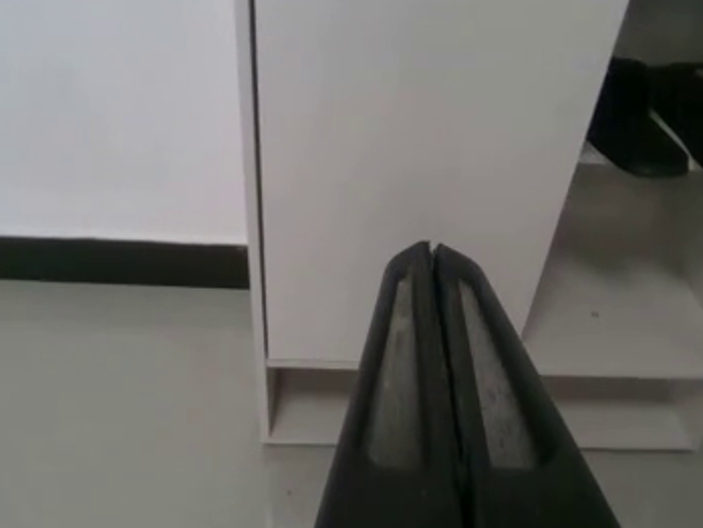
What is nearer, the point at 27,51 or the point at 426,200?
the point at 426,200

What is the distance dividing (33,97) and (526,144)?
623mm

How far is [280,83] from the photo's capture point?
0.510m

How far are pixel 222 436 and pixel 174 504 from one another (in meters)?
0.103

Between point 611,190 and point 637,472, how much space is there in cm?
40.3

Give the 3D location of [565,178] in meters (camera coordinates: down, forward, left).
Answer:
(-0.075, 0.577, -0.188)

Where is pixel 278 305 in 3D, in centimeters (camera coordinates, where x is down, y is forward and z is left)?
(4.2, 65.5, 7.3)

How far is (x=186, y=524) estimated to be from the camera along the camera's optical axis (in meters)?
0.741

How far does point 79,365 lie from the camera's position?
89.3 centimetres

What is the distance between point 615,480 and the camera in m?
0.817

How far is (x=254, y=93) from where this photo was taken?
513 mm

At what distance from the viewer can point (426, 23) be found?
48.7 cm

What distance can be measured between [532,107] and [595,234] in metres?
0.452

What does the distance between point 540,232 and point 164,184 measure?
0.537m

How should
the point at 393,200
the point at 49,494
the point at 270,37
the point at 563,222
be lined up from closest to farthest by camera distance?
the point at 270,37 → the point at 393,200 → the point at 49,494 → the point at 563,222

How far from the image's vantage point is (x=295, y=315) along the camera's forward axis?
2.179 feet

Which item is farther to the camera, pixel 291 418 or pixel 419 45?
pixel 291 418

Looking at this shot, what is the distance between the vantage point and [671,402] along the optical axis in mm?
887

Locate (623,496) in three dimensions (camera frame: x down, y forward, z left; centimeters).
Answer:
(29.4, 80.0, -34.2)

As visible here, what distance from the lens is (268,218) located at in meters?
0.587

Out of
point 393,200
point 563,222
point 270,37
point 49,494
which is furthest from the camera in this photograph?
point 563,222

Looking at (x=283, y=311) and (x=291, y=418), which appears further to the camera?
(x=291, y=418)

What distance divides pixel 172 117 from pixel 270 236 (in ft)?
1.125
